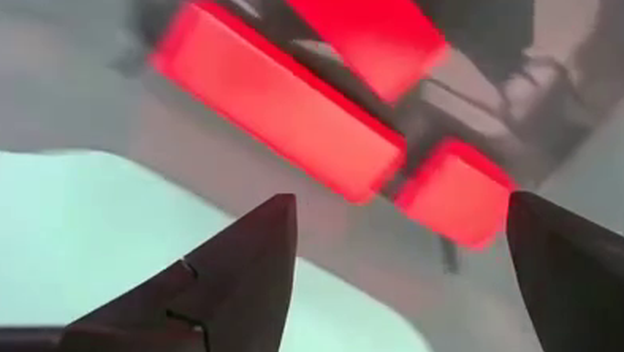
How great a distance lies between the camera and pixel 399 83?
177 mm

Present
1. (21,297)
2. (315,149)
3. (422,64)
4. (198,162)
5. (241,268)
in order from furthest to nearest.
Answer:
(21,297) > (198,162) > (315,149) > (422,64) > (241,268)

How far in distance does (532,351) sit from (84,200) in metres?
0.217

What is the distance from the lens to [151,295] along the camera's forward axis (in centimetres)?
6.8

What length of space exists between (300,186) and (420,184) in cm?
5.3

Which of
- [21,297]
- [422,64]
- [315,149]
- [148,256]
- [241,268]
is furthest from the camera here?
[21,297]

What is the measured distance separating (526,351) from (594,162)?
10.2 cm

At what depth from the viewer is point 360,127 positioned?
18.7 cm

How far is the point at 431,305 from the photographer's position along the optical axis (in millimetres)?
239

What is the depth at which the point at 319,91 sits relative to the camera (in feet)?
0.605

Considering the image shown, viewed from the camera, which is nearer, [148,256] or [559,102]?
[559,102]

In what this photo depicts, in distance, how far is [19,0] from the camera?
20.1 cm

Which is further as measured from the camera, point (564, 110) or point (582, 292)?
point (564, 110)

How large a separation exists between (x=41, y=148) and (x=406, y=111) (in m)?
0.154

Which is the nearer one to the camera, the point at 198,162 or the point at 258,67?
the point at 258,67

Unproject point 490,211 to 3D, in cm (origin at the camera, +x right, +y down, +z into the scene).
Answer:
(6.8, 1.4, 19.4)

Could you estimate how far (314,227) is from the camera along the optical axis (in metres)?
0.228

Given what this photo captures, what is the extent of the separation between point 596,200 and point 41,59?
0.229m

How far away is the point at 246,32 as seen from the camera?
0.593ft

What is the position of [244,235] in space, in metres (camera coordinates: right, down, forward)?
(-0.011, 0.009, 0.086)

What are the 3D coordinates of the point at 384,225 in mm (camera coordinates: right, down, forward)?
(31, 21, 223)

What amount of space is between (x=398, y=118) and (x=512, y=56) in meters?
0.048

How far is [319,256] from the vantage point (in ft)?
0.771
